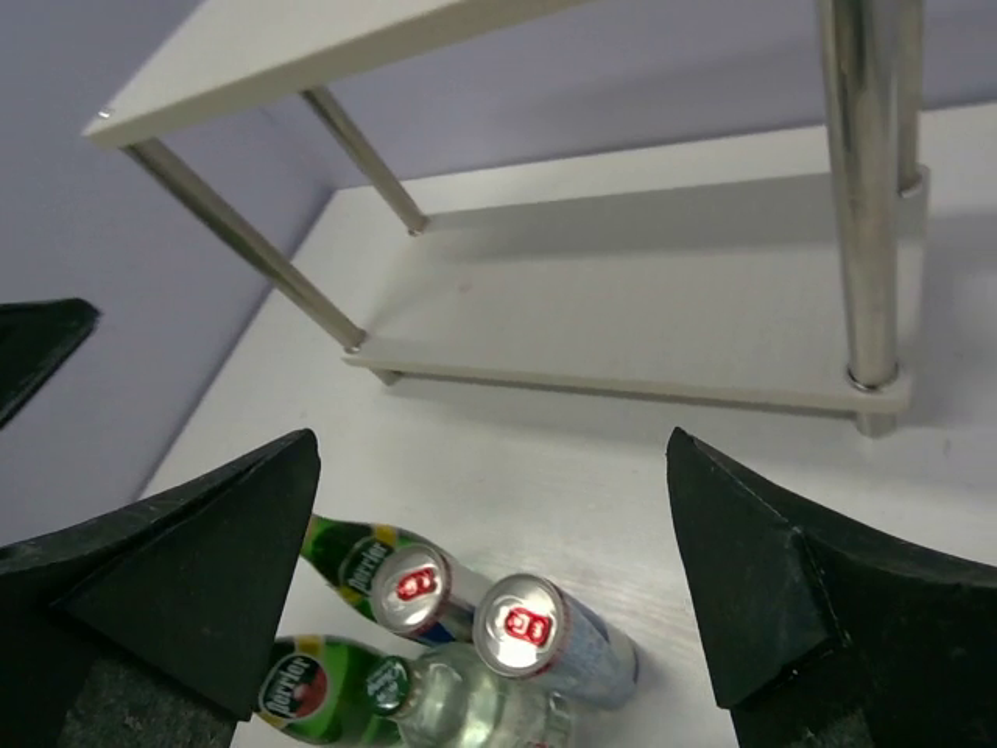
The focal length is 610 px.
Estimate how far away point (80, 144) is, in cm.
71.3
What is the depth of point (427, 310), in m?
0.60
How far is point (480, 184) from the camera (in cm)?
79.1
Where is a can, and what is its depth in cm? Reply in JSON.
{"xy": [538, 635], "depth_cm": 30.7}
